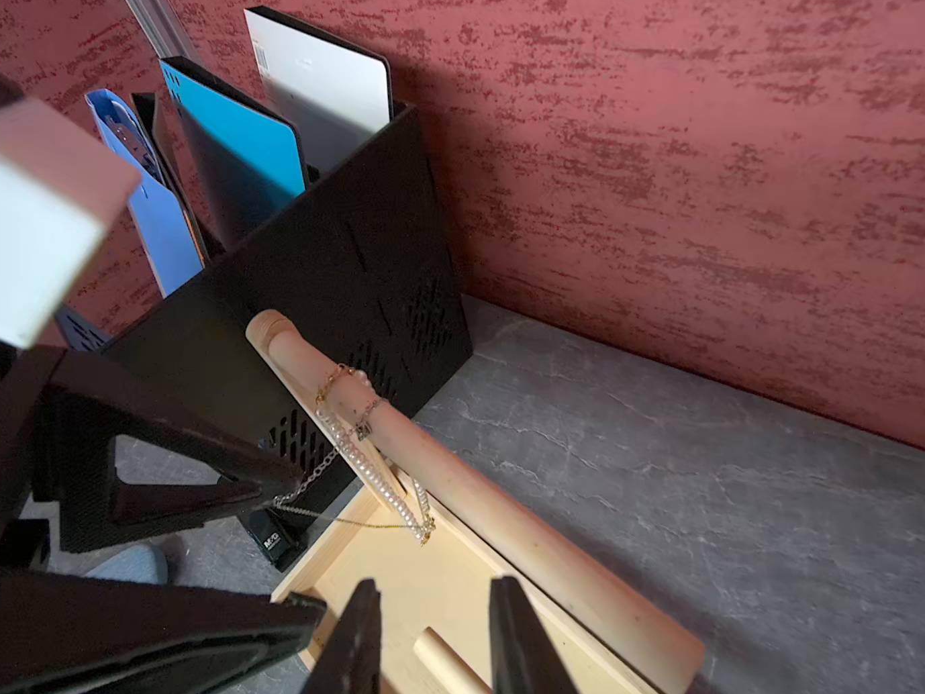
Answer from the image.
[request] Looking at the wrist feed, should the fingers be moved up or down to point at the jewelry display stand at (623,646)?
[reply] down
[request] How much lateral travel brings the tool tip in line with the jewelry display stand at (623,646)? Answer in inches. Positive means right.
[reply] +2.3
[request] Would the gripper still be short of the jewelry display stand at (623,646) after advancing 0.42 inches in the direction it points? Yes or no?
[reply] Yes
